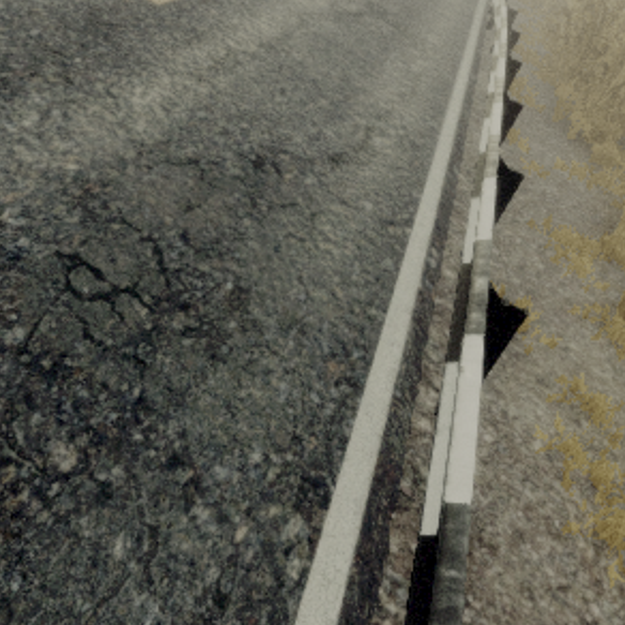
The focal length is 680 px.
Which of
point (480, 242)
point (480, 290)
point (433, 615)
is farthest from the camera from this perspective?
point (480, 242)

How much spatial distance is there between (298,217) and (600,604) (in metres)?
2.93

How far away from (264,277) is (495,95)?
12.5 feet

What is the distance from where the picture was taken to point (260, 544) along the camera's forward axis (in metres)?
3.14

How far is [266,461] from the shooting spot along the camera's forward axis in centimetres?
344

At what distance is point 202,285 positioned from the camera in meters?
4.10

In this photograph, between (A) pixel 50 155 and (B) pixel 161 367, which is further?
(A) pixel 50 155

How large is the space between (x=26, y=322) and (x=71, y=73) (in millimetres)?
2754

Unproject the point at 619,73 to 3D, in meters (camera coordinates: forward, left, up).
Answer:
(9.94, -4.73, 3.66)

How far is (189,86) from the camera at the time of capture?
5.90m

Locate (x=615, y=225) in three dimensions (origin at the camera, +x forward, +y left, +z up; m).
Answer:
(7.90, -3.53, 1.04)

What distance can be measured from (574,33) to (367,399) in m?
11.2

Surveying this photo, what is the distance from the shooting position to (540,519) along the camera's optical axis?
13.5ft

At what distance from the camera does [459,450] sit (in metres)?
2.79

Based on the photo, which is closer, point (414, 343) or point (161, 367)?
point (161, 367)

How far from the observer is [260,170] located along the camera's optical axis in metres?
5.33

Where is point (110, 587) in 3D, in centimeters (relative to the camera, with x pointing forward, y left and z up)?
(276, 73, -95)

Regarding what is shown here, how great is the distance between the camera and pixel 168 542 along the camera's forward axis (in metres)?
2.97

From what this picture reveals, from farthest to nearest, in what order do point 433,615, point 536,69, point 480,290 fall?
point 536,69 > point 480,290 > point 433,615

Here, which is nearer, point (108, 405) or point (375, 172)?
point (108, 405)

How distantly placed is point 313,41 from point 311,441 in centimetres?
608

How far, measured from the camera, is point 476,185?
530cm

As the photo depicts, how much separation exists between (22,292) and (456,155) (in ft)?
17.4
